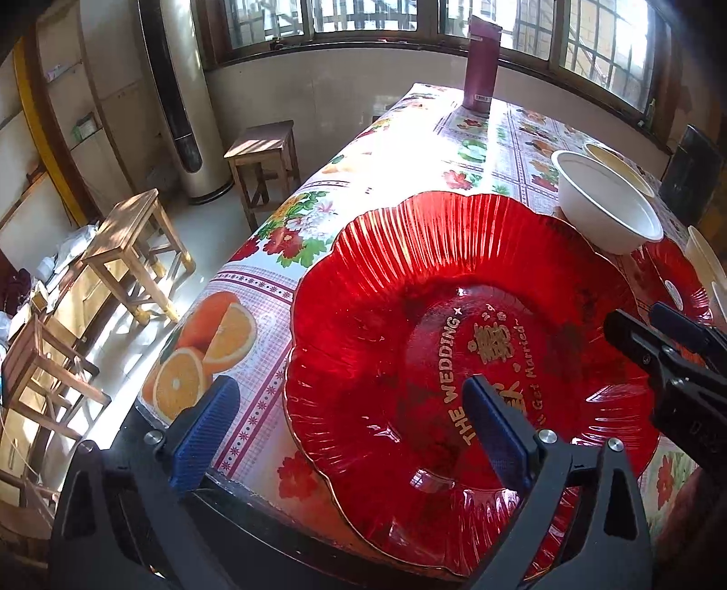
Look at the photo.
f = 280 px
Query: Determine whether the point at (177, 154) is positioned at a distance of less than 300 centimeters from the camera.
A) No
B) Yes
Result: B
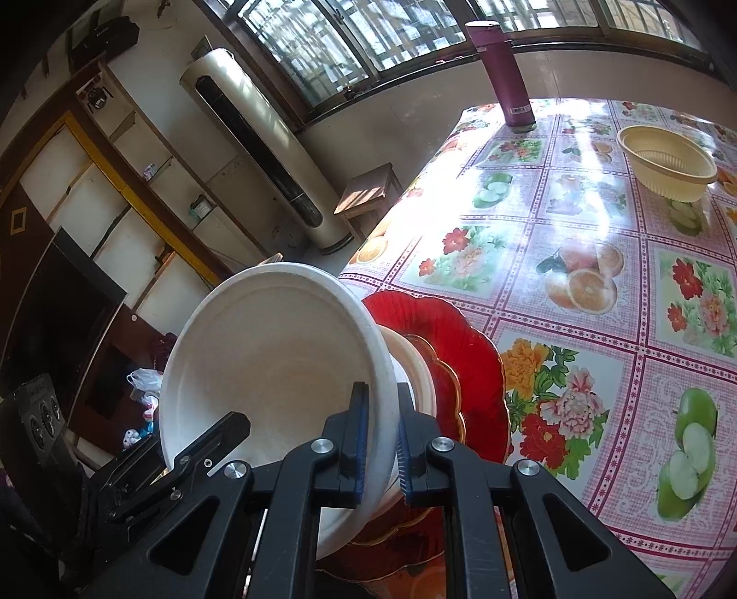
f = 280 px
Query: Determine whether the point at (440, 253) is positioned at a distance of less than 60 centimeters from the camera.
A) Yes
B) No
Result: A
